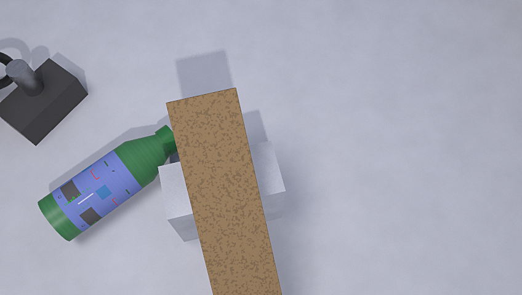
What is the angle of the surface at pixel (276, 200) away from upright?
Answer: roughly 0 degrees
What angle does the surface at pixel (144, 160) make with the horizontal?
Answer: roughly 39 degrees
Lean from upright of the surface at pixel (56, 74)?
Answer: roughly 90 degrees
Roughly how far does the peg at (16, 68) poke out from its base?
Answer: roughly 3.8 cm
